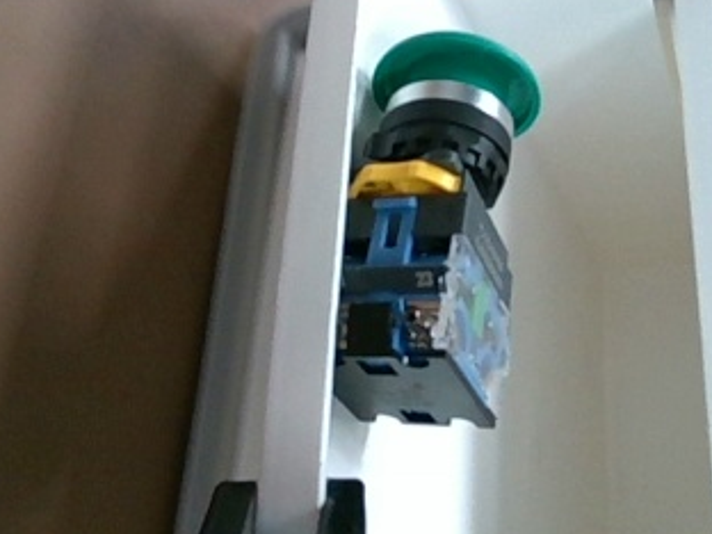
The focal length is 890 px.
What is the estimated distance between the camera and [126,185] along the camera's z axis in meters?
0.242

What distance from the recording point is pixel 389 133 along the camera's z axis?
19.3cm

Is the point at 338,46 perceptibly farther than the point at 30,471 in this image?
No

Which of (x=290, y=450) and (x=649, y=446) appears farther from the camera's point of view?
(x=649, y=446)

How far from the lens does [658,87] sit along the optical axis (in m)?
0.278

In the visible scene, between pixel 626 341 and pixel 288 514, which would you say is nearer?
pixel 288 514

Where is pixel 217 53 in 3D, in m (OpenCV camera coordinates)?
(-0.046, -0.071, 0.290)

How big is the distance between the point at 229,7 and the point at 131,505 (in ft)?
0.537

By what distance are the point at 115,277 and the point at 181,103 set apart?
63 millimetres

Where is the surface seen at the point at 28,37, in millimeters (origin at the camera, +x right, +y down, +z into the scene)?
(-80, -56, 210)

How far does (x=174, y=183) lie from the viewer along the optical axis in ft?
0.864

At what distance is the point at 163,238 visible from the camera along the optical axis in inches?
10.13

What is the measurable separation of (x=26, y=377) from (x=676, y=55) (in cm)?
20.3

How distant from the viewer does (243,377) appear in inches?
10.33

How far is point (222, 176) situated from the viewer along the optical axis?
0.946 ft

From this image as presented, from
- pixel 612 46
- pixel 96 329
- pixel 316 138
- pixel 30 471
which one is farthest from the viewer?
pixel 612 46

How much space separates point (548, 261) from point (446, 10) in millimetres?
90

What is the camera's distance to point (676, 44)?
0.868 ft

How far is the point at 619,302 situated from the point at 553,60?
9.3cm

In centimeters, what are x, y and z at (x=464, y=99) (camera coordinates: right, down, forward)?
(2.4, -3.7, 19.4)

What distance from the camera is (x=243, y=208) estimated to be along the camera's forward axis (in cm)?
28.7

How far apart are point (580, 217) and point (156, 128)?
0.150 metres

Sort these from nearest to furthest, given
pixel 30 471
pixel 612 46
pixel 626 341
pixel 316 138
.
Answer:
pixel 316 138, pixel 30 471, pixel 612 46, pixel 626 341
